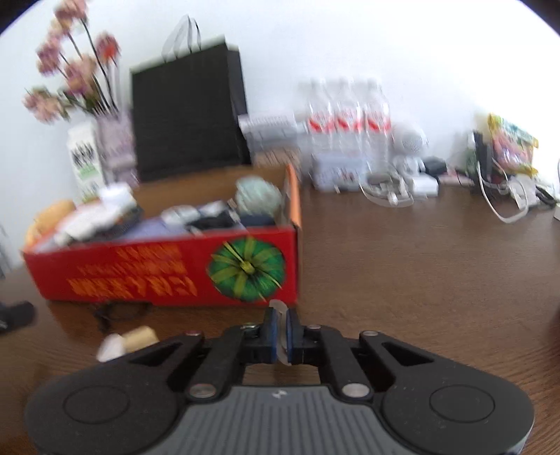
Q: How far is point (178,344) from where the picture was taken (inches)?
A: 3.1 inches
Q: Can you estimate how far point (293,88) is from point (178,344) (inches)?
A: 23.3 inches
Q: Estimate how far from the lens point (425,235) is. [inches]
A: 11.9 inches
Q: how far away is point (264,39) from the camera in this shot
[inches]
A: 17.6 inches
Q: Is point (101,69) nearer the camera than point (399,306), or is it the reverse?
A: point (399,306)
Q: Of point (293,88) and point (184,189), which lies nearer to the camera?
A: point (184,189)
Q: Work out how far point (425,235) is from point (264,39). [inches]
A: 21.2 inches
